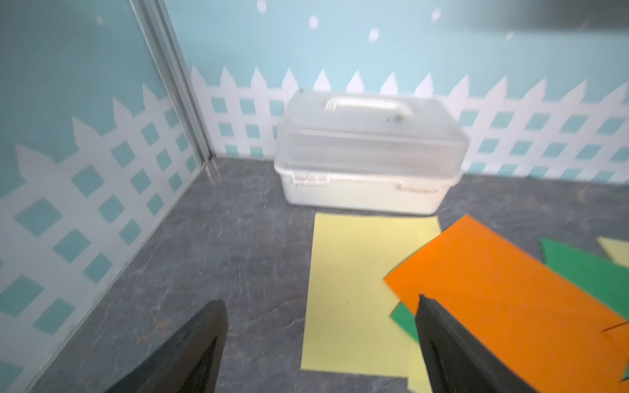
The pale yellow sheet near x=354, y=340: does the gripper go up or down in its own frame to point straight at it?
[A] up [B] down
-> B
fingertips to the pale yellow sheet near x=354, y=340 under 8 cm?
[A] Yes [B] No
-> B
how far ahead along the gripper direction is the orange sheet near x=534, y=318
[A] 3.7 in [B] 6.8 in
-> A
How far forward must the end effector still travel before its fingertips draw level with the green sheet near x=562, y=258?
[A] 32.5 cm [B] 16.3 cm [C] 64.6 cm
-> B
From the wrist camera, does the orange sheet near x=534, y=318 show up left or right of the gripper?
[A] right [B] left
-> A
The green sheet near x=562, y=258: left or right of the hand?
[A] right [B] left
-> A
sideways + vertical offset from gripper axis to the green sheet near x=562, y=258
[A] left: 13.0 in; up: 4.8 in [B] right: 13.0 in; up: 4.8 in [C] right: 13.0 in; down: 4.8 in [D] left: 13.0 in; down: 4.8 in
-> C
